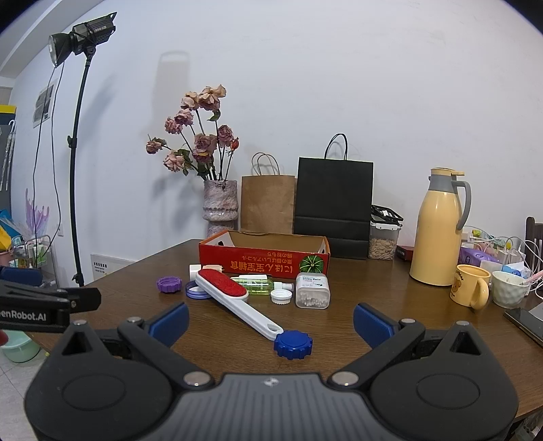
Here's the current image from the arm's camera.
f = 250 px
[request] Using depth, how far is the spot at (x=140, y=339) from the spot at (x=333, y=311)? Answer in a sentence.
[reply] The spot at (x=140, y=339) and the spot at (x=333, y=311) sit about 42.5 centimetres from each other.
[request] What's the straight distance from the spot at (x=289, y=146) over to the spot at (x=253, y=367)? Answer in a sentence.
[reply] The straight-line distance between the spot at (x=289, y=146) and the spot at (x=253, y=367) is 81.5 centimetres.
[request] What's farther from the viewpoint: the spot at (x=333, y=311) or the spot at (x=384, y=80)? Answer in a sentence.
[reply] Of the spot at (x=333, y=311) and the spot at (x=384, y=80), the one farther from the camera is the spot at (x=384, y=80).
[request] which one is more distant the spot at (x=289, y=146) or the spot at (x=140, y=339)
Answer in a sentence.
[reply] Comparing the spot at (x=140, y=339) and the spot at (x=289, y=146), the more distant object is the spot at (x=289, y=146).
